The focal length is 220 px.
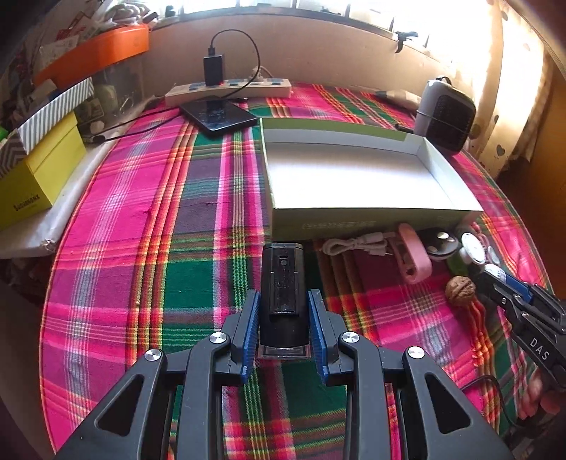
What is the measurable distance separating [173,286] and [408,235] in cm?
18.0

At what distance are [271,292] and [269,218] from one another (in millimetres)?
65

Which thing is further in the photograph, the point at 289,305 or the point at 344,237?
the point at 344,237

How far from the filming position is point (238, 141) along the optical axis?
24.5cm

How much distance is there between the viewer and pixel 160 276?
0.141 metres

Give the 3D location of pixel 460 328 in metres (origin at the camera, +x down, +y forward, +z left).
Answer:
(0.075, 0.128, -0.151)

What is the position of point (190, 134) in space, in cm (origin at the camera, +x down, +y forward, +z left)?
(-14.4, 25.4, 12.5)

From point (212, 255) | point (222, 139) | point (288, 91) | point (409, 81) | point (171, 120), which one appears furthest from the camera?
point (409, 81)

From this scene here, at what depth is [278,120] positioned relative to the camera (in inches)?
8.63

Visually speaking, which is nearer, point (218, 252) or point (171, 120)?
point (218, 252)

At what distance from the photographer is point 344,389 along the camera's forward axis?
10.8 centimetres

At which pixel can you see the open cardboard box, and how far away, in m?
(354,170), 0.226 m

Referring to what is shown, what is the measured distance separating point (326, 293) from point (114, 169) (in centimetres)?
28.5

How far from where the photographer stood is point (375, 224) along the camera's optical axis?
16.0 cm

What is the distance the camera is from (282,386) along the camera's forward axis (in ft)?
0.354

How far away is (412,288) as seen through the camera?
0.150 meters

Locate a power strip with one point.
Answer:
(230, 88)

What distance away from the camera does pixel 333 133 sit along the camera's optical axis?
239 millimetres

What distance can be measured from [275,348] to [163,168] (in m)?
0.217

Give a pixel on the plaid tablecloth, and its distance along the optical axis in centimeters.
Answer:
(198, 219), 17.2 centimeters
